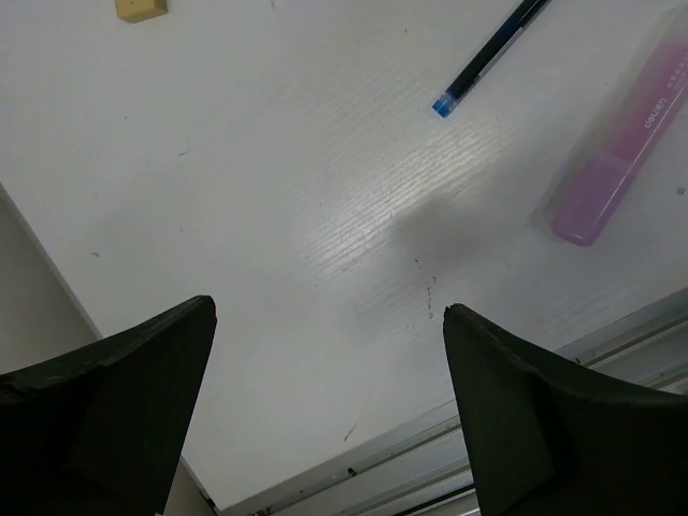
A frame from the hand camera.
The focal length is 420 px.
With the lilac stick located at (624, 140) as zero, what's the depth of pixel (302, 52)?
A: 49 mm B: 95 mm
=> A
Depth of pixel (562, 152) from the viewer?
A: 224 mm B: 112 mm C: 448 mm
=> A
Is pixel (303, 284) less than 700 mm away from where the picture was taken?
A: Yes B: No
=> A
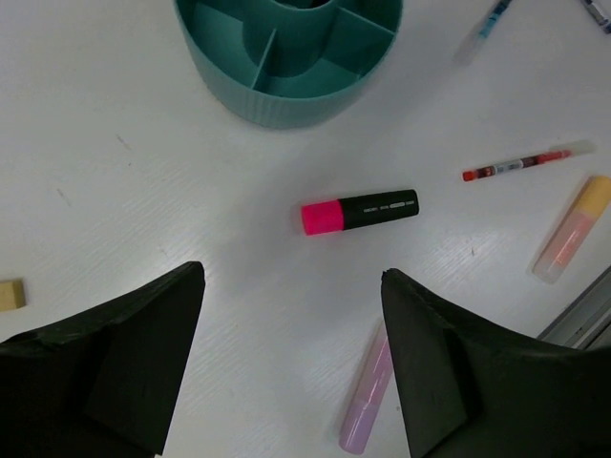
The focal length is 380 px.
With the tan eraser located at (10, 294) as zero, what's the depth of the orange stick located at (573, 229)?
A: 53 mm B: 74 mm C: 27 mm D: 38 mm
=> B
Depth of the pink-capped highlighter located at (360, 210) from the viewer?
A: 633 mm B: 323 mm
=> B
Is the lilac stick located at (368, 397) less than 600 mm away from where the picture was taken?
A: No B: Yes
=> B
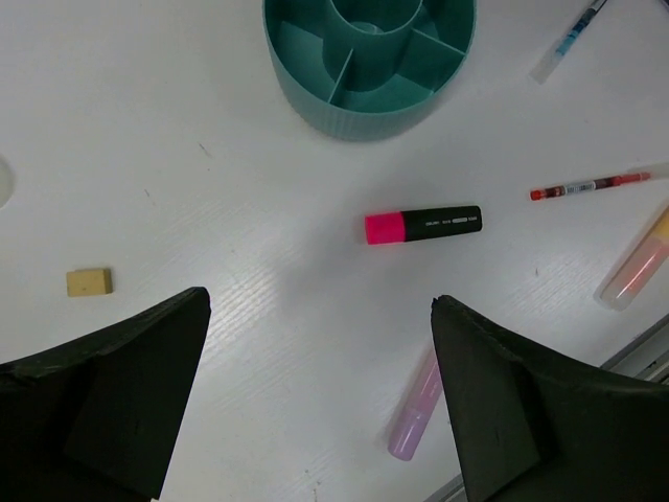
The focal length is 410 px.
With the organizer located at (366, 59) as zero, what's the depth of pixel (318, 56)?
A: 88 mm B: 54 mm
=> B
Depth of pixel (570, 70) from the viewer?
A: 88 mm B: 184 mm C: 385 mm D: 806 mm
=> C
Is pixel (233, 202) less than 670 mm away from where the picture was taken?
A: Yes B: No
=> A
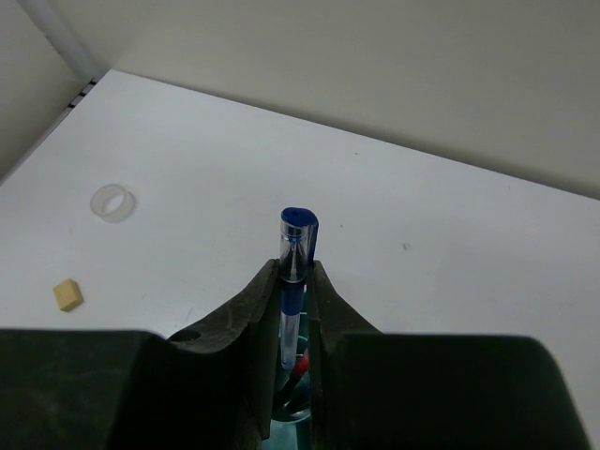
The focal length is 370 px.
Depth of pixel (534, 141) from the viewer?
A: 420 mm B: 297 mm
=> A
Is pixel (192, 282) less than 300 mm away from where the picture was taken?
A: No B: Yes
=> A
